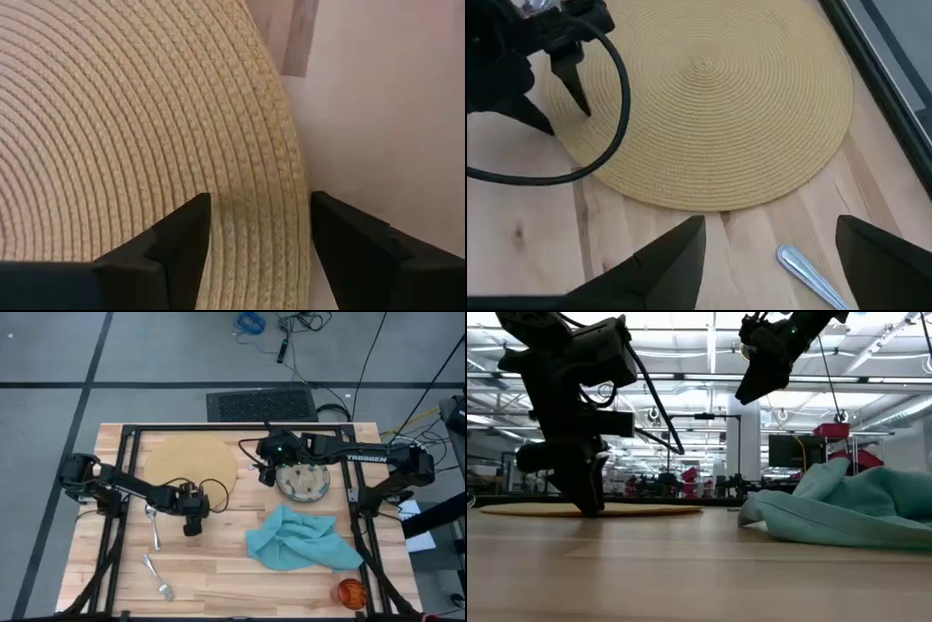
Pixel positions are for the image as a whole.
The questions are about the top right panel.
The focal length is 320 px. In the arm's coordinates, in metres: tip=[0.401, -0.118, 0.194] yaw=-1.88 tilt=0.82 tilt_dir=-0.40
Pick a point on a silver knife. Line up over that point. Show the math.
Silver knife: at (817, 286)
Going straight down, the gripper lands at: (730, 291)
Offset right in the image ≈ 0.082 m
Offset up in the image ≈ 0.004 m
Image right, in the arm's axes = (cos(yaw), sin(yaw)) = (cos(-1.88), sin(-1.88)) = (-0.304, -0.953)
Image up, in the arm's axes = (-sin(yaw), cos(yaw)) = (0.953, -0.304)
Move = offset right · image right + offset up · image up = 0.082 · (-0.304, -0.953) + 0.004 · (0.953, -0.304) = (-0.021, -0.079) m
New position = tip + move = (0.401, -0.118) + (-0.021, -0.079) = (0.380, -0.197) m
Length of the move = √((-0.021)² + (-0.079)²) = 0.082 m
Lined up before moving (within 0.02 m)? 0.082 ≥ 0.02, so no
